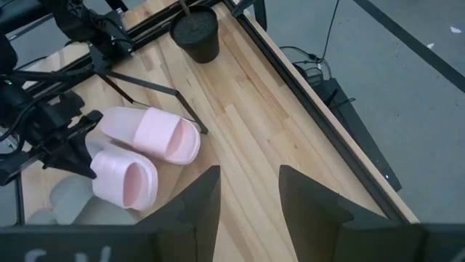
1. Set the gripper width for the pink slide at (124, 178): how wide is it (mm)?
around 129 millimetres
